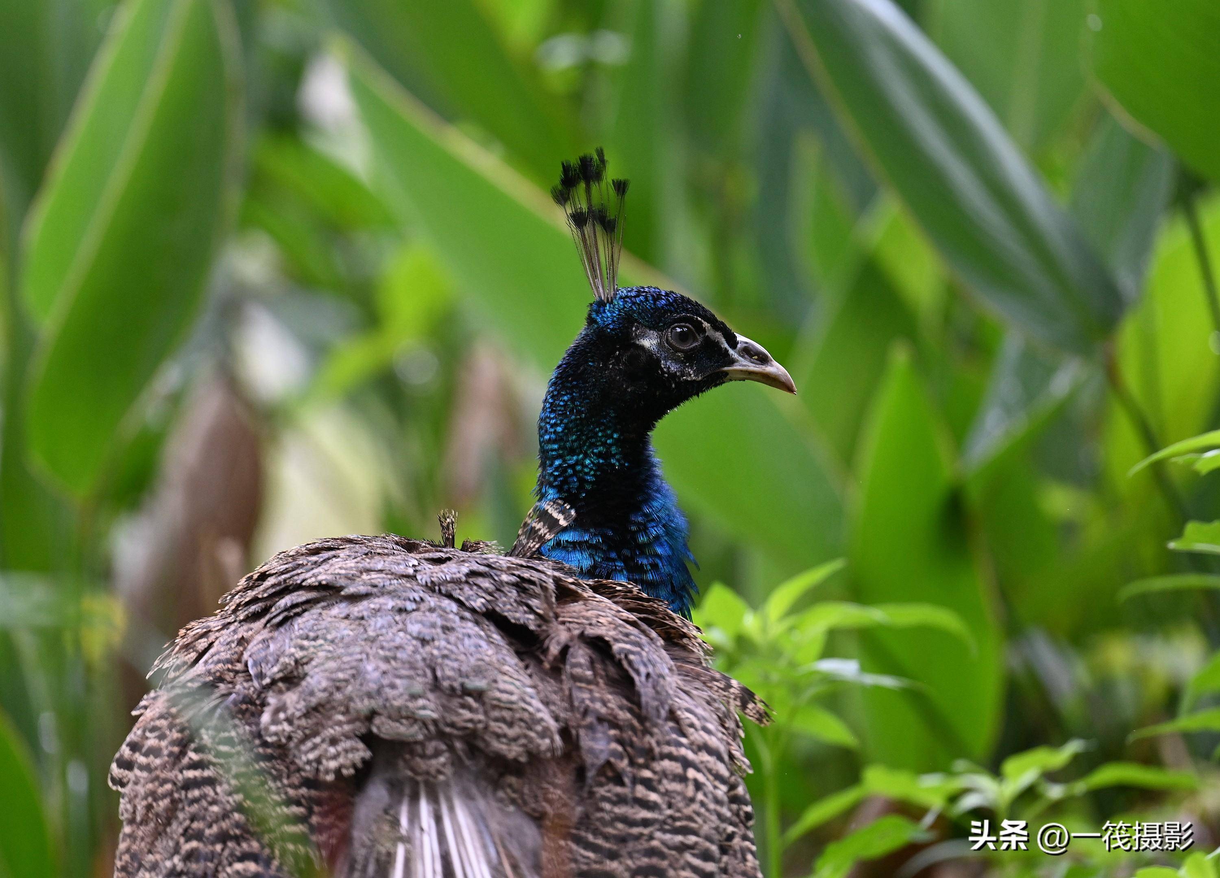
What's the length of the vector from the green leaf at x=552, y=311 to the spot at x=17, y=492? 0.323 m
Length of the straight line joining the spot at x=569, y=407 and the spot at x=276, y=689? 0.220 m
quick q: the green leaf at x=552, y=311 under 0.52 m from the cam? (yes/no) no
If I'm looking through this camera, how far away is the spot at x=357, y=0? 1.185 m
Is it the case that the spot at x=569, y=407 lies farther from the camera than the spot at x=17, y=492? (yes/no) no
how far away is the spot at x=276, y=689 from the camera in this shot 0.594 m
